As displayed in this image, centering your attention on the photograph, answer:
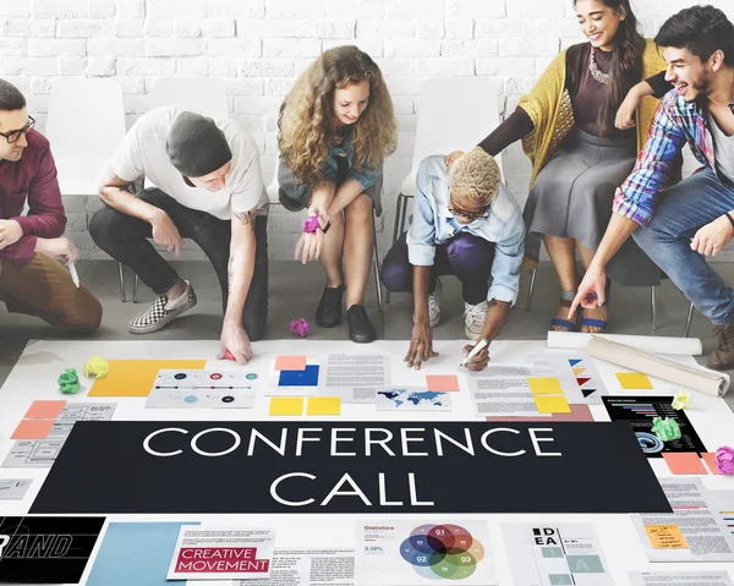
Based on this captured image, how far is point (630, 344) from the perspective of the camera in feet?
12.9

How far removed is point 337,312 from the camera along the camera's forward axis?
160 inches

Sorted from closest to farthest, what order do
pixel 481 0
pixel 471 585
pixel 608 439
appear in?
pixel 471 585, pixel 608 439, pixel 481 0

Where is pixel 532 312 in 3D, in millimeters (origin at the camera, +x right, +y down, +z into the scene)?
(727, 86, 4164)

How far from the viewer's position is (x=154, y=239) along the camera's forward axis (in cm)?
385

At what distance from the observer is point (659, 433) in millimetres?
3299

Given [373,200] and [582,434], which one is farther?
[373,200]

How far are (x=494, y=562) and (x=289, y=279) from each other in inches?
73.4

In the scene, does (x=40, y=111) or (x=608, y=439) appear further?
(x=40, y=111)

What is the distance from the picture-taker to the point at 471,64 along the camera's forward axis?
13.1 feet

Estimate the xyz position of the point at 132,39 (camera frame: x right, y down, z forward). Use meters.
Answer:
(-0.99, -1.07, 4.00)

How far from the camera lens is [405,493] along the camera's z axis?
9.74 ft

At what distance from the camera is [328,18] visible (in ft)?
12.9

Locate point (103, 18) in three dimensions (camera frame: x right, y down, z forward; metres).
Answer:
(-1.11, -1.15, 3.99)

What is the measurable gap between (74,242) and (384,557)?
225cm

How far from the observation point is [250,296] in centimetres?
391

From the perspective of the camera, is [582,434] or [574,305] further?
[574,305]

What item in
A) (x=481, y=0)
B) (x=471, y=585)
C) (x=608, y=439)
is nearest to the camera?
(x=471, y=585)

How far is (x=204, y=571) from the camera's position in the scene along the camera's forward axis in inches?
104

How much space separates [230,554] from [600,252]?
2.01m

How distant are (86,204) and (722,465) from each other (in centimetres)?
275

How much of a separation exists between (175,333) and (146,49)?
121 centimetres

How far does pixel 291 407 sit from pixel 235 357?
0.44 metres
